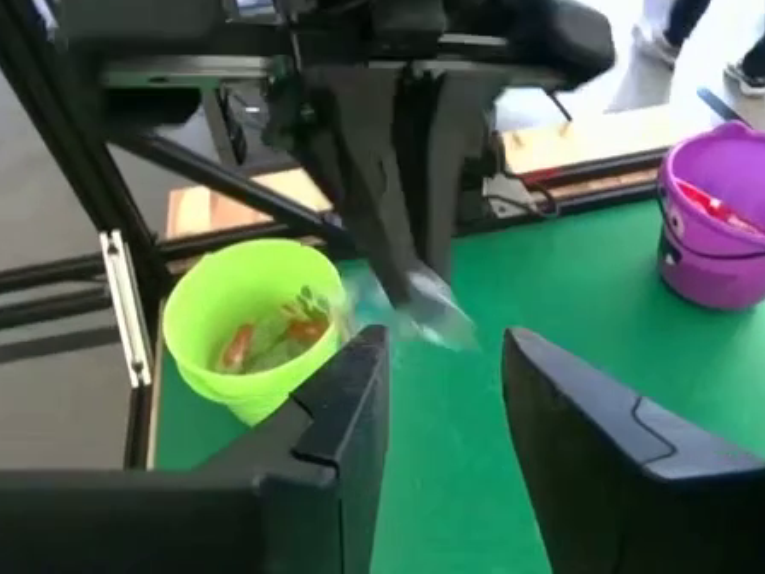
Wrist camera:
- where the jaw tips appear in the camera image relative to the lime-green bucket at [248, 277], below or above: below
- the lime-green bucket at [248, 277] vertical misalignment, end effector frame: down by 13.6 cm
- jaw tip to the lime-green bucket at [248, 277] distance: 43.3 cm
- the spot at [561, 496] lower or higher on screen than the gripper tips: lower
